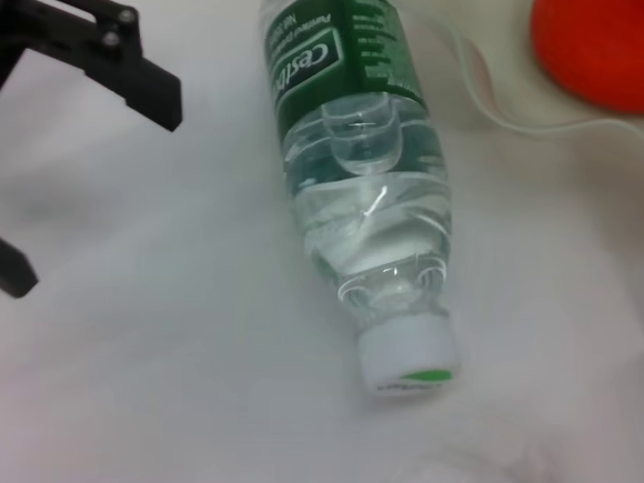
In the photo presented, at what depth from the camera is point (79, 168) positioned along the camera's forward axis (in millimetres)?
311

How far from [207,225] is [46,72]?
5.10 inches

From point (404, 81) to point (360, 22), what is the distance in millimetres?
30

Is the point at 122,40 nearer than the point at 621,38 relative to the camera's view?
Yes

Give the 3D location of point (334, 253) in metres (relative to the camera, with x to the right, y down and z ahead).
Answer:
(0.004, 0.004, 0.227)

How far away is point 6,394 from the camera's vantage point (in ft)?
0.843

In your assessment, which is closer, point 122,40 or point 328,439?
point 122,40

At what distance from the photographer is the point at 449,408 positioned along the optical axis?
0.244 m

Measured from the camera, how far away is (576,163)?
29.4 cm

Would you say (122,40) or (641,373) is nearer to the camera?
(122,40)

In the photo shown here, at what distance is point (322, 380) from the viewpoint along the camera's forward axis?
25.2cm

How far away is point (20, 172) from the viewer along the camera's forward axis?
0.312 metres

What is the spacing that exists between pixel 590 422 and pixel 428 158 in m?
0.109

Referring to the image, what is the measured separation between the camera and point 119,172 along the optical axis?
12.13 inches

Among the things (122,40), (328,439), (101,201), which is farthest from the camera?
(101,201)

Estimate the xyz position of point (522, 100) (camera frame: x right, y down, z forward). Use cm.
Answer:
(9.1, -6.4, 30.7)

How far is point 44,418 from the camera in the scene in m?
0.252

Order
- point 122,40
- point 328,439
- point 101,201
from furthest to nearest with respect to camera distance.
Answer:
1. point 101,201
2. point 328,439
3. point 122,40

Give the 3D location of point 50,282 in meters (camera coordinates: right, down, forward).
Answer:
(-0.113, 0.017, 0.281)

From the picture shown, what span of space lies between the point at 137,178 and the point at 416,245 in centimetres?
14.6

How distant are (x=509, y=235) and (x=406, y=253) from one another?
0.077 m

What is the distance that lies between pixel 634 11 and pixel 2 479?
299mm

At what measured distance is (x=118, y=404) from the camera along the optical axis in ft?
0.828
